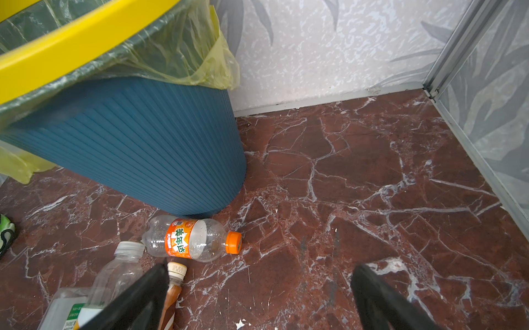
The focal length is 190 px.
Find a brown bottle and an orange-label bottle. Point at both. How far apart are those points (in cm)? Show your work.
Brown bottle: pixel (177, 269), depth ≈ 29.2 cm
Orange-label bottle: pixel (177, 237), depth ≈ 28.5 cm
Offset across the image ≈ 5.0 cm
Depth offset = 29.2 − 28.5 = 0.7 cm
Total distance = √(offset across the image² + depth offset²) = √(5.0² + 0.7²) = 5.0 cm
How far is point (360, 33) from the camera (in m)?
0.370
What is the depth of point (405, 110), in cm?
39.2
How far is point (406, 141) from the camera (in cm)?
35.9
